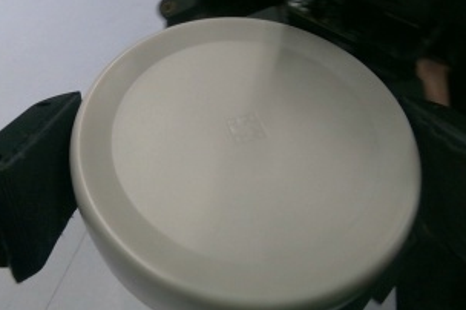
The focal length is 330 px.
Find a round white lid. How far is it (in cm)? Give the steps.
Position in the image: (247, 171)
Edges: (71, 171), (419, 171)
Size in the image = 419 − 71 = 348 px
Actual size ≈ 8.2 cm
Distance = focal length × actual size / size in the image = 330 × 8.2 / 348 = 7.8 cm
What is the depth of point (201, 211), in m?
0.074
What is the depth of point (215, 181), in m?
0.078
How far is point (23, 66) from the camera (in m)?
0.300
